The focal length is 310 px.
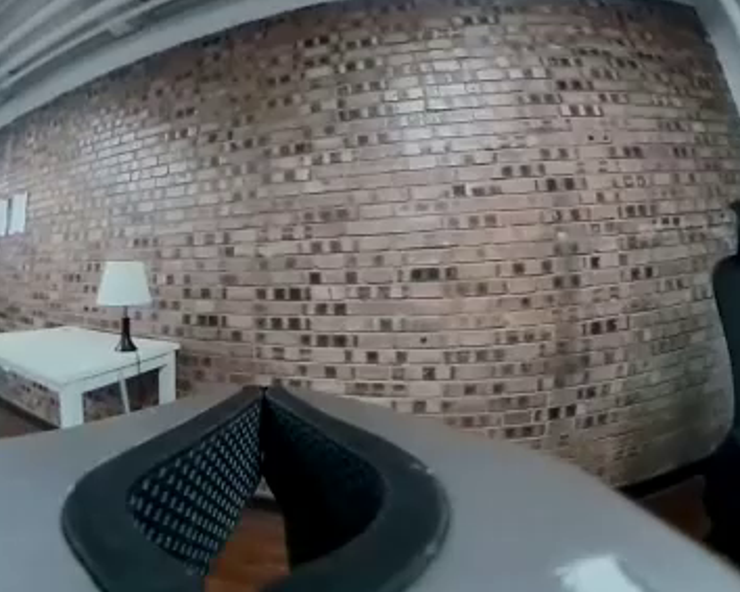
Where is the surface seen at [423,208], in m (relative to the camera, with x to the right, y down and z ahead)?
(0.209, -0.322, 1.192)

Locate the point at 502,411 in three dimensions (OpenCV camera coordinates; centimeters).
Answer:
(51.1, 43.6, 123.1)

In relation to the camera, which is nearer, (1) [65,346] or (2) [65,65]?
(1) [65,346]

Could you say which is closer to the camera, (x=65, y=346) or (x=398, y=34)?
(x=65, y=346)

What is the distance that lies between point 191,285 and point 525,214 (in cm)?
139.1

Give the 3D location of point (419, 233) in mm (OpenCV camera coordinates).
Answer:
(188, -228, 1198)

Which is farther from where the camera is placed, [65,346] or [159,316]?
[159,316]

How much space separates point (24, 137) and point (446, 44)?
2.884 metres

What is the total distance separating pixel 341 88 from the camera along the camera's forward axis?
1.164 metres

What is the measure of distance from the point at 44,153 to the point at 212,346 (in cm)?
181.9

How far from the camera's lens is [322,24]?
3.753ft

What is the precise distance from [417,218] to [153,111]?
1.423 metres

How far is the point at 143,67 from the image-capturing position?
45.60 inches

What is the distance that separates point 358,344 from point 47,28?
9.056 feet

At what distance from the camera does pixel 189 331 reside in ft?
4.040

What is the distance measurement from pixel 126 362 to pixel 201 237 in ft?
2.023

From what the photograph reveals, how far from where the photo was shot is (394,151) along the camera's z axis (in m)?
1.180

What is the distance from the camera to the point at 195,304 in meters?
1.226

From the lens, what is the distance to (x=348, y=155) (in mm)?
1182

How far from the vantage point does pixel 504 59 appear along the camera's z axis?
1.150 meters

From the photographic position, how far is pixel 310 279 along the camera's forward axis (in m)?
1.212
